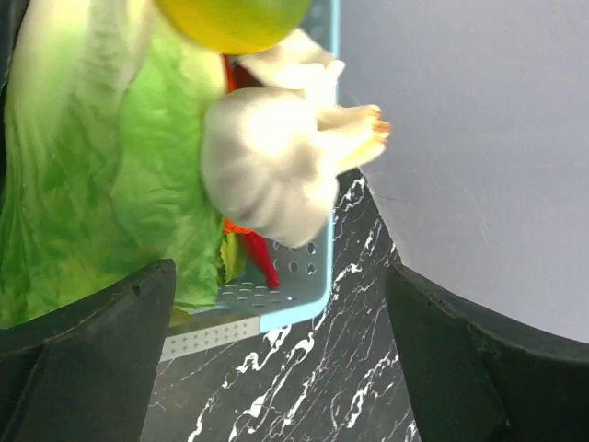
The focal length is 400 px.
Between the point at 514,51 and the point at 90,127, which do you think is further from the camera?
the point at 514,51

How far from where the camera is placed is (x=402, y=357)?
0.131 meters

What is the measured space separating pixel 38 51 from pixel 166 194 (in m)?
0.080

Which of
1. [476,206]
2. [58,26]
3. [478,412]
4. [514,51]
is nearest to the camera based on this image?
[478,412]

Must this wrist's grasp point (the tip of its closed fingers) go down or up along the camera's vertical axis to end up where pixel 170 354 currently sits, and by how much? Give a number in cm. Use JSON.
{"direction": "down", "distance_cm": 4.8}

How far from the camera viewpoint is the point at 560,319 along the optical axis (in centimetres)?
46.0

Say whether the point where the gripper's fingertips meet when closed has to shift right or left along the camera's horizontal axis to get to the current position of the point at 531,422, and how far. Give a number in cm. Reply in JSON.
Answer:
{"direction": "right", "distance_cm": 4.4}

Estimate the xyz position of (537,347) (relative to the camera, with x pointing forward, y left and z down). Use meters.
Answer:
(0.072, -0.044, 0.023)

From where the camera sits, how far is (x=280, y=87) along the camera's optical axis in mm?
214

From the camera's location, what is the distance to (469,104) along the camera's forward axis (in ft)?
1.091

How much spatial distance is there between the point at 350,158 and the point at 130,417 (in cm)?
16.9

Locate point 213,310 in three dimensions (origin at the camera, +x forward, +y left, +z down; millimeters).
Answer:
(239, 49, 54)

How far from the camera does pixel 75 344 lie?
0.261ft

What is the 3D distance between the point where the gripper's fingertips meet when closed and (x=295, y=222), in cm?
5.0

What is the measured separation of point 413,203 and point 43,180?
36.8cm

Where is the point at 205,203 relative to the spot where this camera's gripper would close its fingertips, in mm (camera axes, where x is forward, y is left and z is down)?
(38, 36, -27)

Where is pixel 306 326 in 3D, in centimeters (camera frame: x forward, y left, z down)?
(38.9, -1.2, 10.3)

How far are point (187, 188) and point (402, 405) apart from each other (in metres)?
0.471

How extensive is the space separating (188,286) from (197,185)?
4.7 cm

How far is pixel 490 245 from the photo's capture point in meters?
0.433

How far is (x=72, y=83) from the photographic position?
0.530 feet

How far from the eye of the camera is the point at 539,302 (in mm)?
457

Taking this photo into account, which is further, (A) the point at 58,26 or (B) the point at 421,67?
(B) the point at 421,67

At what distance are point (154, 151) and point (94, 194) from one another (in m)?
0.031

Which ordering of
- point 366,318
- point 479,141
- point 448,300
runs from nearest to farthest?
point 448,300
point 479,141
point 366,318

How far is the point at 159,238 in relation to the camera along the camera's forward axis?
6.46 inches

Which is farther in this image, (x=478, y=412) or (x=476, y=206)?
(x=476, y=206)
